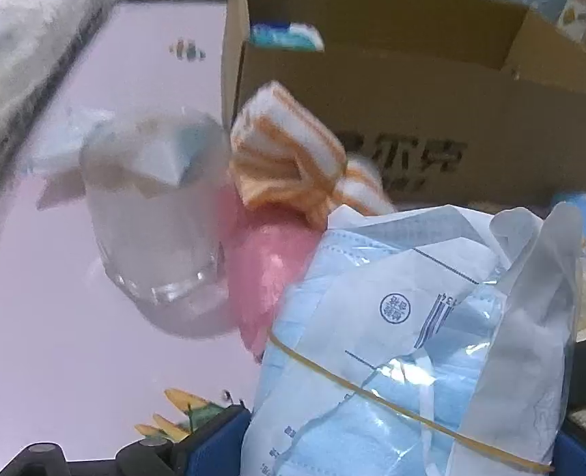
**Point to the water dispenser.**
Not found

**The banded mask pack at column 412, row 378 vs point column 53, row 348, which is nearer the lens?**
banded mask pack at column 412, row 378

**how far apart point column 324, row 357 and point column 330, row 87
Use centimetres. Leave out the unit.**
19.7

**Distance of point column 5, row 463 relative to point column 552, row 271? Use centimetres. Leave out the unit.**
23.4

